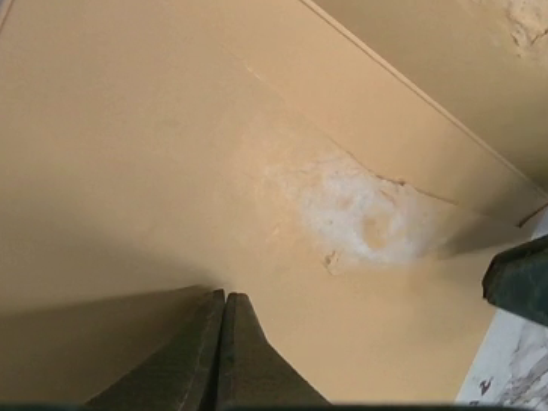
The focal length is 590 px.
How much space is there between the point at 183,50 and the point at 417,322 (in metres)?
0.14

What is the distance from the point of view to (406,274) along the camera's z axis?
0.656 ft

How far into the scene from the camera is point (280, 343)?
171 mm

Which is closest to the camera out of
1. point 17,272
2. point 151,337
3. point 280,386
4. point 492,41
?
point 280,386

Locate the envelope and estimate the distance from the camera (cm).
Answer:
(144, 133), 12.5 cm

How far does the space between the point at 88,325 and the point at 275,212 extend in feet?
0.18

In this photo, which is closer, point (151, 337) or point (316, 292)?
point (151, 337)

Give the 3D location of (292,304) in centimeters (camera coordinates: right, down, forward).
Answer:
(0.5, 2.8, 16.9)

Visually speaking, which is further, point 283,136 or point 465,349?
point 465,349

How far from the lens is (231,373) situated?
92 mm

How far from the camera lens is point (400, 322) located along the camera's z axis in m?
0.21

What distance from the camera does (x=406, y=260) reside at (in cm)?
19.8

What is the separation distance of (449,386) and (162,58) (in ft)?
0.62

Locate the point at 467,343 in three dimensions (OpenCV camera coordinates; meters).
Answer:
(0.080, 0.057, 0.245)

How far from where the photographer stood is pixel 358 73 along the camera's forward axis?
6.28 inches

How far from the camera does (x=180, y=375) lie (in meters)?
0.09

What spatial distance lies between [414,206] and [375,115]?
3.8 cm

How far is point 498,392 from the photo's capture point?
11.17 inches
